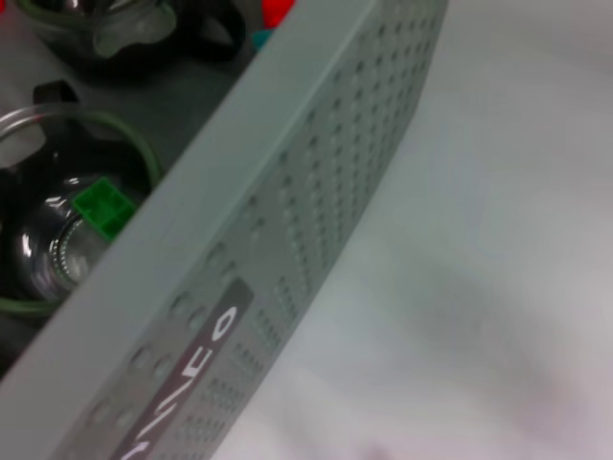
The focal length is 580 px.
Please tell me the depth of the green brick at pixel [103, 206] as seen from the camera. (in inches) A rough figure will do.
9 inches

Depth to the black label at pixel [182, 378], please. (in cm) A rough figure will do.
11 centimetres

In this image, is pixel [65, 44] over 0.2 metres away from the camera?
yes

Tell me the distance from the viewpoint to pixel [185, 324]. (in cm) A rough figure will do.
10 centimetres

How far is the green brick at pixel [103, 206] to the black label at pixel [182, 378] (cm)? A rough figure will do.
13 centimetres

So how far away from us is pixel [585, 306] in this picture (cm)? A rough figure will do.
22 centimetres

